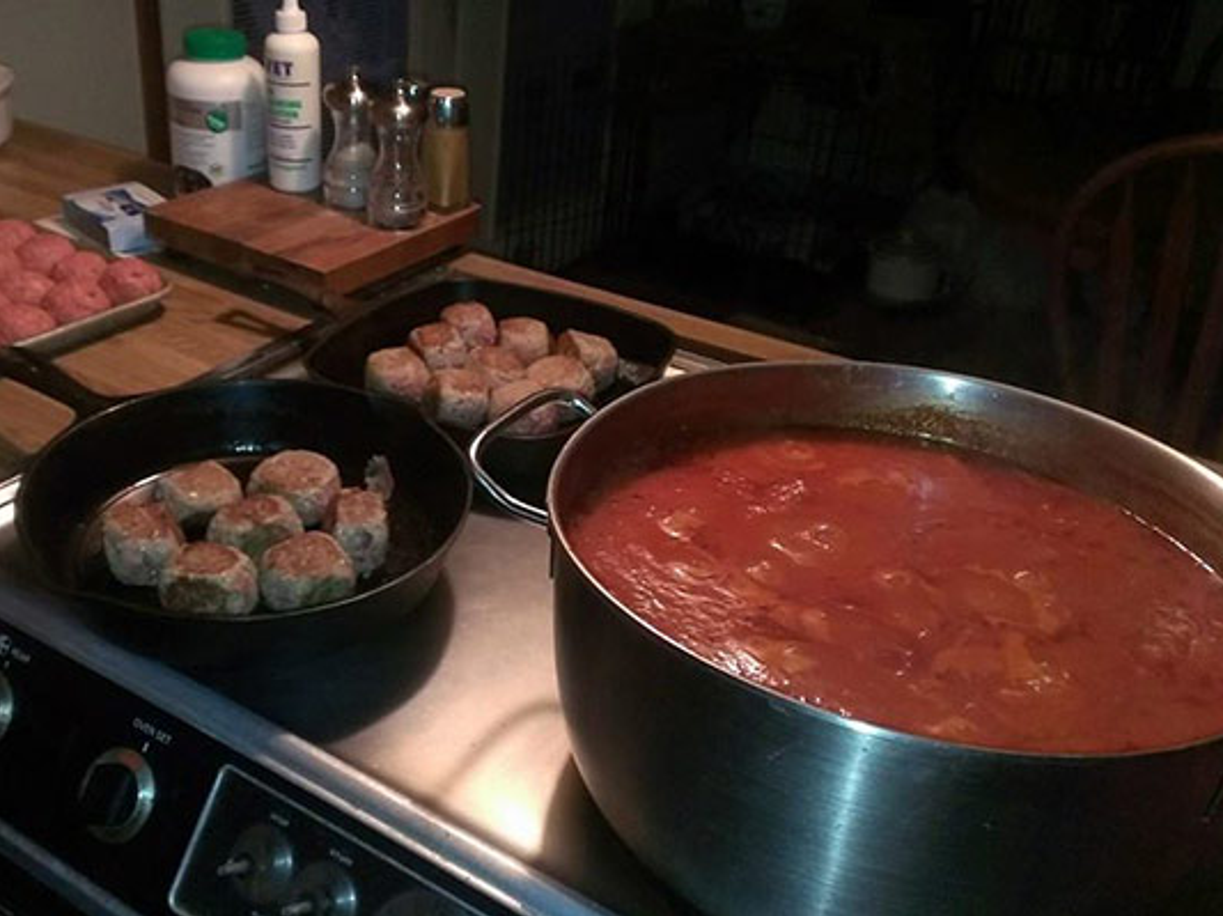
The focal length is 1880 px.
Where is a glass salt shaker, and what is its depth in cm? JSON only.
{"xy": [398, 161], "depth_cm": 153.8}
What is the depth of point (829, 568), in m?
1.044
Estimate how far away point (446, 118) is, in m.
1.563
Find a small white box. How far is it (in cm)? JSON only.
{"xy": [113, 216], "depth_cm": 160.8}
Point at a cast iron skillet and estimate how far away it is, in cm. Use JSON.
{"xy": [239, 444], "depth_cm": 129.6}
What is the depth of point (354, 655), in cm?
113.3
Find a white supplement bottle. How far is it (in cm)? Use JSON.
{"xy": [214, 111], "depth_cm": 162.1}
